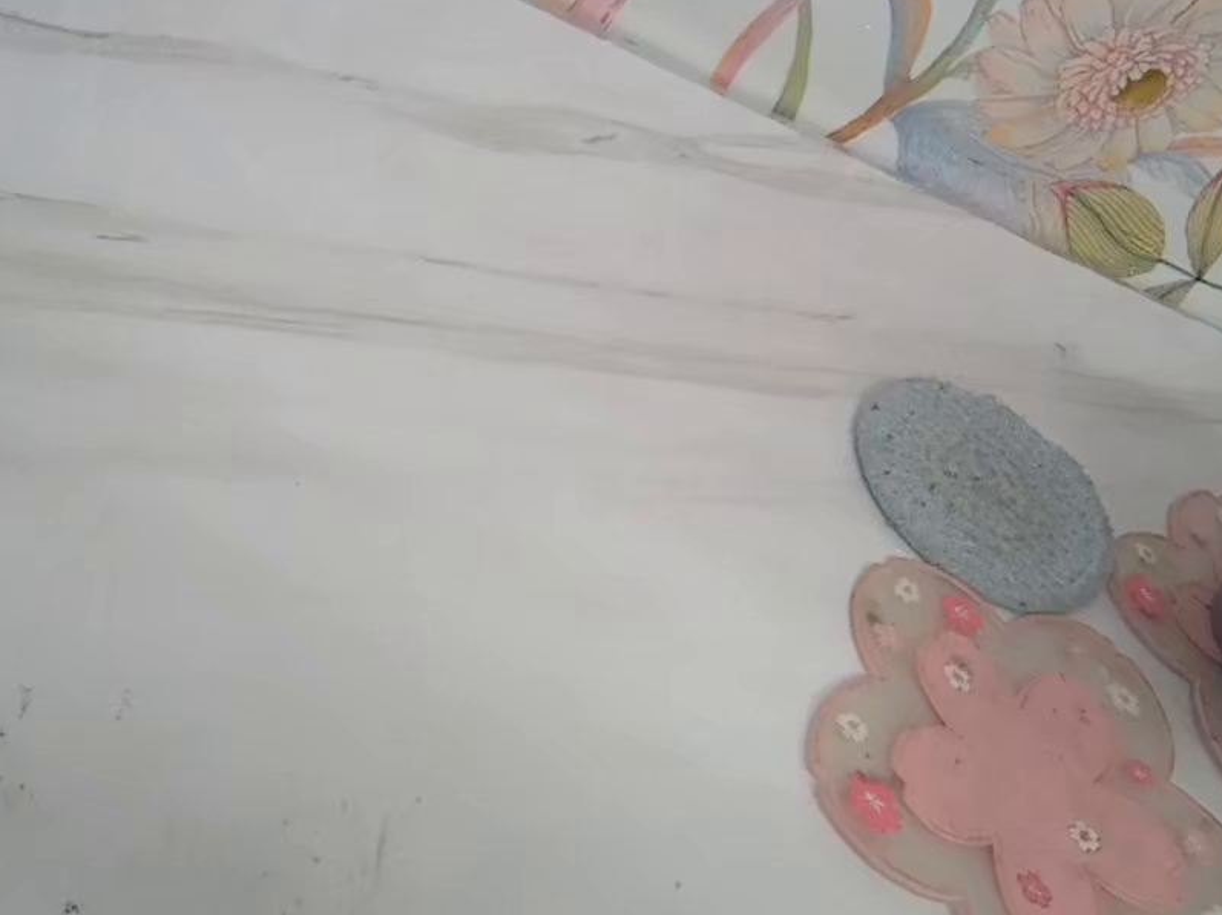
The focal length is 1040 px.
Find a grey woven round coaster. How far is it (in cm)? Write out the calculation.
Pixel: (980, 494)
Opposite edges: (855, 410), (1105, 576)
Span in pixels = sqrt((1105 - 855)**2 + (576 - 410)**2) = 300 px
True span ~ 11.1 cm
Depth = focal length * true span / span in pixels = 1040 * 11.1 / 300 = 38.5 cm
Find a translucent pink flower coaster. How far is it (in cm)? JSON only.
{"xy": [1046, 805], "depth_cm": 32.7}
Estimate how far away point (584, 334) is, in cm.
39.5
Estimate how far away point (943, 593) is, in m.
0.370
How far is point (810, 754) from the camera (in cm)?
31.3
